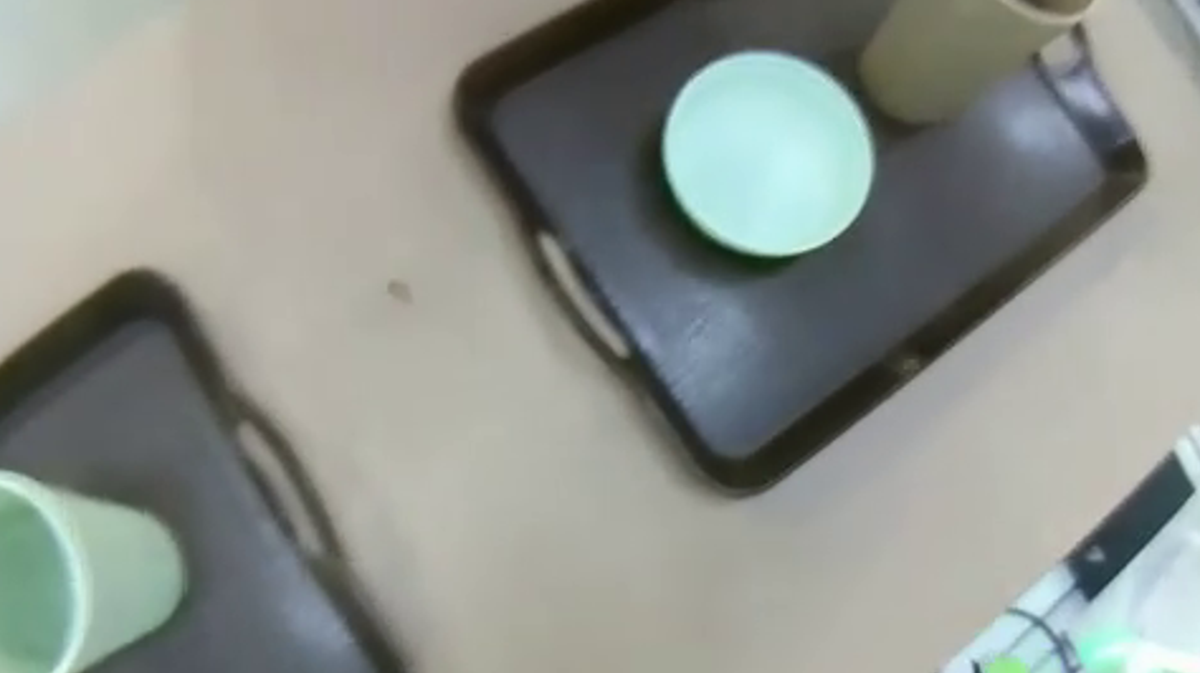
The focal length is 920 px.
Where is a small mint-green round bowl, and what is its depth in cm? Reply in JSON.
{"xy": [768, 142], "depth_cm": 50.5}
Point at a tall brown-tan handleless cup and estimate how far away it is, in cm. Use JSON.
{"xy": [943, 56], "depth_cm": 45.9}
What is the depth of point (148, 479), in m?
0.43
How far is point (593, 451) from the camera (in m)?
0.51
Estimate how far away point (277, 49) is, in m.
0.49
